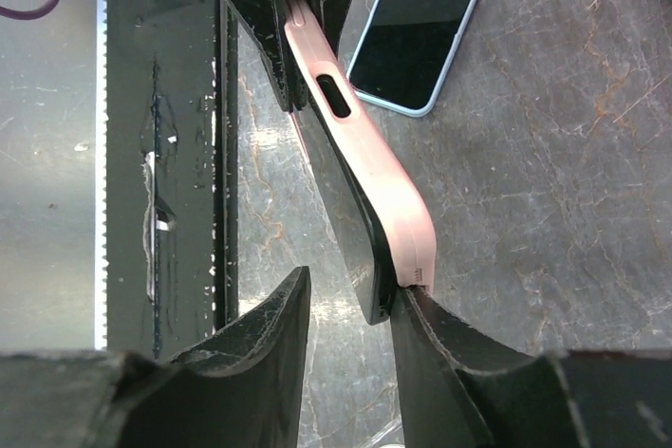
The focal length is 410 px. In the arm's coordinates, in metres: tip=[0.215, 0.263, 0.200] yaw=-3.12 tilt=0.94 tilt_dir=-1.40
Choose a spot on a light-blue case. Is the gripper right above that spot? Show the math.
Light-blue case: pixel (416, 113)
Going straight down, the gripper lands at: (396, 260)
Offset right in the image: about 0.019 m
Offset up in the image: about 0.117 m
Image right, in the arm's axes = (cos(yaw), sin(yaw)) = (cos(-3.12), sin(-3.12)) = (-1.000, -0.022)
Image up, in the arm's axes = (-sin(yaw), cos(yaw)) = (0.022, -1.000)
Move = offset right * image right + offset up * image up = 0.019 * (-1.000, -0.022) + 0.117 * (0.022, -1.000) = (-0.016, -0.117) m
Target = tip + move = (0.215, 0.263) + (-0.016, -0.117) = (0.199, 0.146) m
Length of the move = sqrt((-0.016)^2 + (-0.117)^2) = 0.118 m
Lined up (within 0.02 m)? 0.118 >= 0.02, so no
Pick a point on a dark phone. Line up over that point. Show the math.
Dark phone: pixel (357, 227)
Going straight down, the gripper lands at: (396, 260)
Offset right in the image: about 0.008 m (measured in the arm's xy plane; from this camera angle, the point appears left of the landing spot)
Offset up in the image: about 0.017 m
Image right, in the arm's axes = (cos(yaw), sin(yaw)) = (cos(-3.12), sin(-3.12)) = (-1.000, -0.022)
Image up, in the arm's axes = (-sin(yaw), cos(yaw)) = (0.022, -1.000)
Move = offset right * image right + offset up * image up = 0.008 * (-1.000, -0.022) + 0.017 * (0.022, -1.000) = (-0.008, -0.017) m
Target = tip + move = (0.215, 0.263) + (-0.008, -0.017) = (0.207, 0.246) m
Length of the move = sqrt((-0.008)^2 + (-0.017)^2) = 0.019 m
Already lined up (within 0.02 m)? 0.019 < 0.02, so yes
